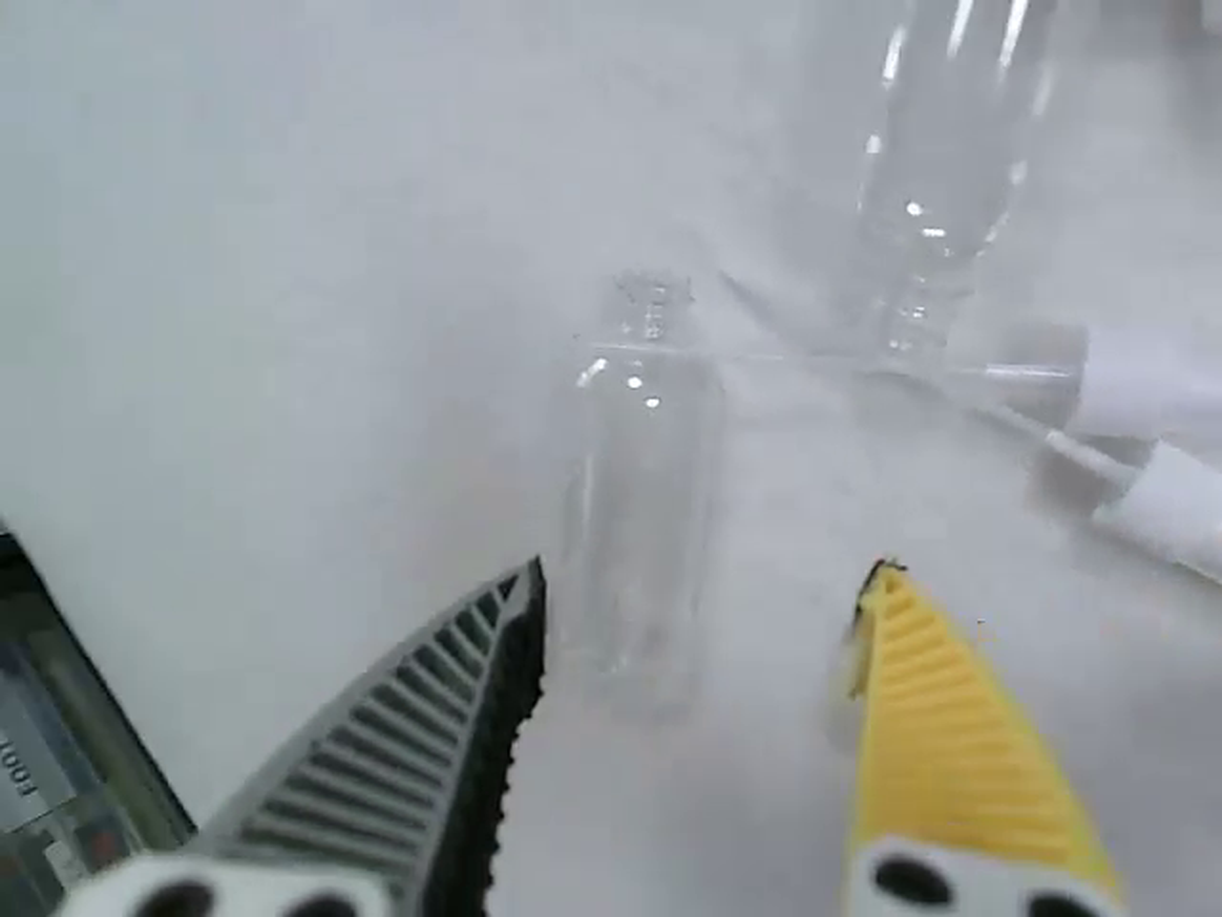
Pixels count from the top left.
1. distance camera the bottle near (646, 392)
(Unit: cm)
Around 24.2 cm
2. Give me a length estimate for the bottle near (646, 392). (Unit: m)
Around 0.135 m
